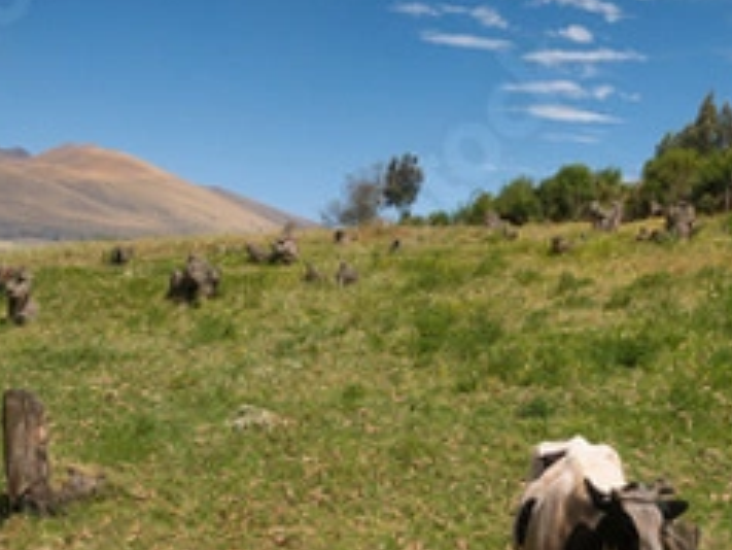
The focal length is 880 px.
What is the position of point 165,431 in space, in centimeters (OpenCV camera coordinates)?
(-358, 281, 1612)

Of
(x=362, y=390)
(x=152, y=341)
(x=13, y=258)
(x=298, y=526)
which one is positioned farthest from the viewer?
(x=13, y=258)

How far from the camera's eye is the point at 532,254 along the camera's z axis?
34.5 m

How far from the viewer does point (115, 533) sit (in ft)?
39.8

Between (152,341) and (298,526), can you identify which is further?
(152,341)

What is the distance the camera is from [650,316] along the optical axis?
827 inches

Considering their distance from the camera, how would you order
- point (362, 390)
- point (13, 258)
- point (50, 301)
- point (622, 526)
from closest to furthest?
point (622, 526), point (362, 390), point (50, 301), point (13, 258)

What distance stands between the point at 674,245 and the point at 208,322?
57.7 ft

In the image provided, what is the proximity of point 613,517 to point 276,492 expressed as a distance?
23.1 feet

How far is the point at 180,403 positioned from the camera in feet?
59.0

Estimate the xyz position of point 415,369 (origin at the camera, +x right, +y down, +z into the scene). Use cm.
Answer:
(115, 213, 1981)

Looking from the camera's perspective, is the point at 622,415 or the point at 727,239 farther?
the point at 727,239

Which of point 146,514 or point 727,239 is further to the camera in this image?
point 727,239

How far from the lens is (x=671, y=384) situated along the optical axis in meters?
16.3

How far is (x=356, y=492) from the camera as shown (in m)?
13.1

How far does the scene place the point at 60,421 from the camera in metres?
17.0

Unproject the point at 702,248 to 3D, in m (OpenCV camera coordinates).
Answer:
(11.95, -0.92, 30.54)

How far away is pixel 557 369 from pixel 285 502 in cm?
732

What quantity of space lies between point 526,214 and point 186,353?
6021 cm

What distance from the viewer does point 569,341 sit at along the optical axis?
19536mm

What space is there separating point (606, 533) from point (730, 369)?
10.3 meters

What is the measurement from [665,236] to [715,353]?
59.5 ft

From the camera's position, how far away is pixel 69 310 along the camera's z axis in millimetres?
28676
